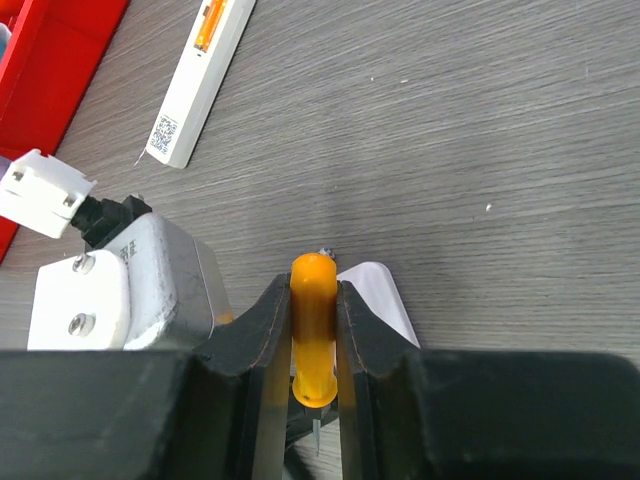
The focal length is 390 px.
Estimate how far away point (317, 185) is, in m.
0.26
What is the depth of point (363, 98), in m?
0.24
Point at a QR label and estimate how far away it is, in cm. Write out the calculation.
Position in the image: (165, 127)
Endpoints: (157, 149), (169, 119)
Size in pixels = sqrt((169 - 157)^2 + (149 - 119)^2) = 32 px
Actual size ≈ 2.6 cm
Distance from the camera = focal length * actual size / size in pixels = 390 * 2.6 / 32 = 31.7 cm
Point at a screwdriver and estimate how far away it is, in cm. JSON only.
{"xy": [314, 270], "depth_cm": 12.4}
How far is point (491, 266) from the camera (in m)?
0.20
